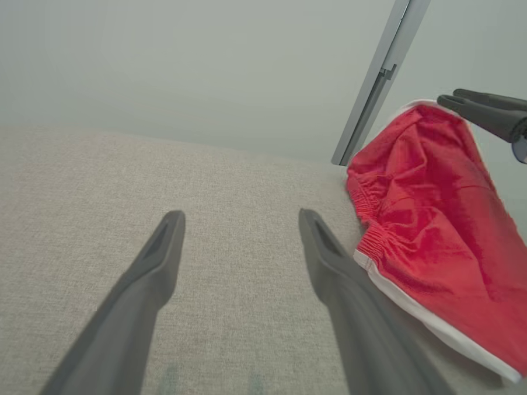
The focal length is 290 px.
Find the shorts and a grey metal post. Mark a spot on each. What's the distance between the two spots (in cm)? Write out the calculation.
Shorts: pixel (433, 226), depth: about 24.6 cm
Grey metal post: pixel (380, 73), depth: about 65.6 cm
Offset across the image: about 34.5 cm
Depth offset = 65.6 - 24.6 = 41.0 cm
Total distance = sqrt(offset across the image^2 + depth offset^2) = sqrt(34.5^2 + 41.0^2) = 53.6 cm
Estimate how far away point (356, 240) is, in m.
0.275
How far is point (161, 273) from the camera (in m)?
0.077
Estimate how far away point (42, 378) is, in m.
0.142
